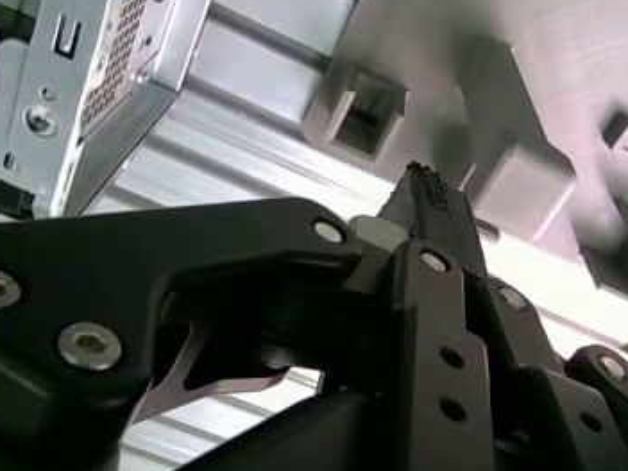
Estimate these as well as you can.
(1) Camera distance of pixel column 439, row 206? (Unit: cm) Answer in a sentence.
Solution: The distance between the lens and pixel column 439, row 206 is 15 centimetres.
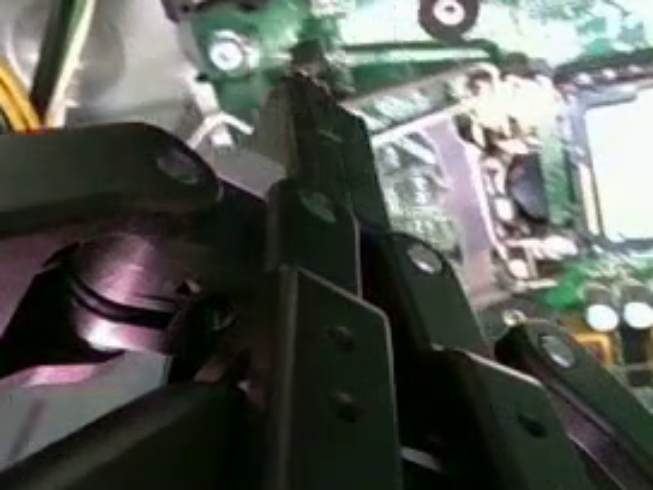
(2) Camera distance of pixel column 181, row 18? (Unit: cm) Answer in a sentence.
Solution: The distance between the lens and pixel column 181, row 18 is 17 centimetres.
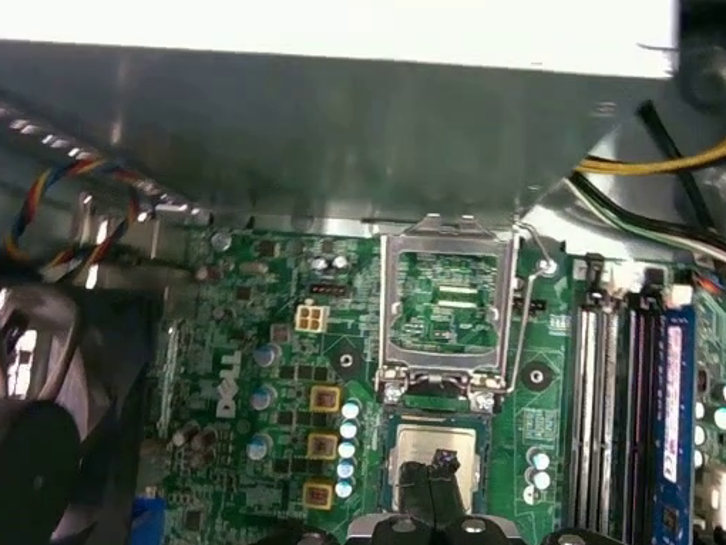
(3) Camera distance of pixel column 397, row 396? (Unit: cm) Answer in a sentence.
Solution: The distance between the lens and pixel column 397, row 396 is 22 centimetres.
